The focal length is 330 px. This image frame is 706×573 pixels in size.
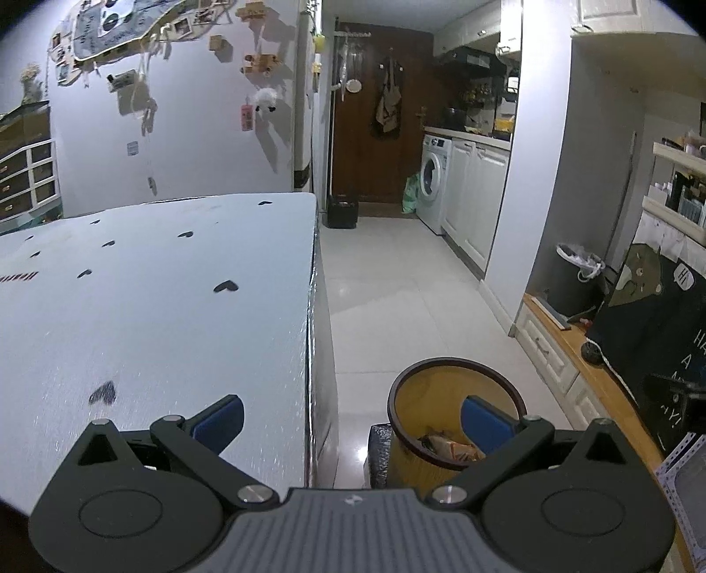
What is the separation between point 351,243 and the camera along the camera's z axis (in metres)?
2.424

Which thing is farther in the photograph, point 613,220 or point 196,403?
point 613,220

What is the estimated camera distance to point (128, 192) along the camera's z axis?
1078 mm

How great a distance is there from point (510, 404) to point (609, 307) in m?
0.822

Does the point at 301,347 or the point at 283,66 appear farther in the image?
the point at 283,66

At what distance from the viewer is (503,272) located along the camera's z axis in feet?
5.375

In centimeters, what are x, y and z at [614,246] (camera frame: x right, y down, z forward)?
(122.9, -35.6, 115.0)

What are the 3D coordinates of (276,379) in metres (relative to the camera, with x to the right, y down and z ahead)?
(-0.054, 0.041, 0.231)

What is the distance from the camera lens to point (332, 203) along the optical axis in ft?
8.540

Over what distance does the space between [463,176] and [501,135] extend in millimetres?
546

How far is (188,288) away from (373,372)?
1055 mm

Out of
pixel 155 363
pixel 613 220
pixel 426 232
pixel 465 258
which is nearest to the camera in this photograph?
pixel 155 363

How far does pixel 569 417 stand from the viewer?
1.096 m

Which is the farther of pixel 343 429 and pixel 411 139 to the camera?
pixel 411 139

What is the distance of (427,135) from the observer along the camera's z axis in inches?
101.35

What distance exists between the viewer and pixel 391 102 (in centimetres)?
266.4

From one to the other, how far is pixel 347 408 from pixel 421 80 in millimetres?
3111

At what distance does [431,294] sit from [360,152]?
187.8 cm

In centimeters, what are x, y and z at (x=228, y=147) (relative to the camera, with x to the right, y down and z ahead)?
(-46.2, -65.3, 104.5)

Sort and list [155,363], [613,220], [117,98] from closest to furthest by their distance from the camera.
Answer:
[155,363], [117,98], [613,220]

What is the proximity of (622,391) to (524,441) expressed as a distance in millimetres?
1265

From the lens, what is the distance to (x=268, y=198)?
2.110ft

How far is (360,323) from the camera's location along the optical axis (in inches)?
62.96
